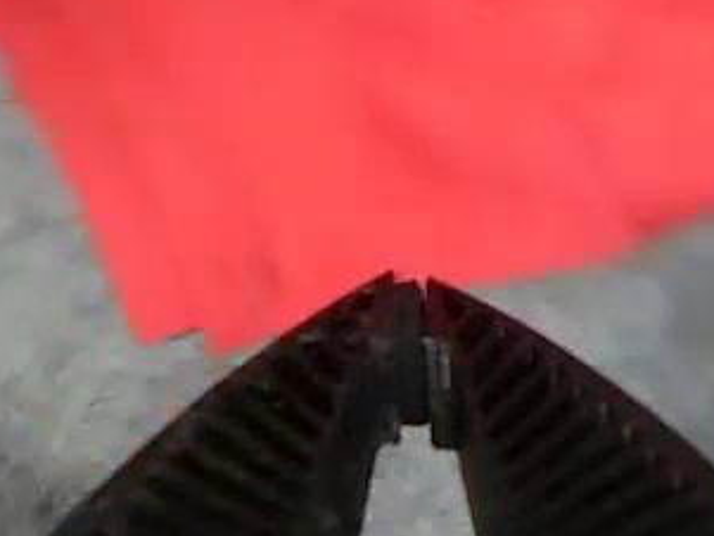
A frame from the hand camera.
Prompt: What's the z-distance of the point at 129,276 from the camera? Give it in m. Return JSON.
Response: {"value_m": 0.245}

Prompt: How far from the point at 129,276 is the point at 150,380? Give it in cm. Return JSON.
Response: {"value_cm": 2.8}

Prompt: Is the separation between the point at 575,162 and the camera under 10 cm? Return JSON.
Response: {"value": false}

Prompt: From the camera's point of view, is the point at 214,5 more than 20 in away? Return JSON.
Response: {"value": false}

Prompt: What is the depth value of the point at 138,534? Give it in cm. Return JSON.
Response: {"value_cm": 9.5}

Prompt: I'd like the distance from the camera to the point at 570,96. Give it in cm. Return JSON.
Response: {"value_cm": 20.9}

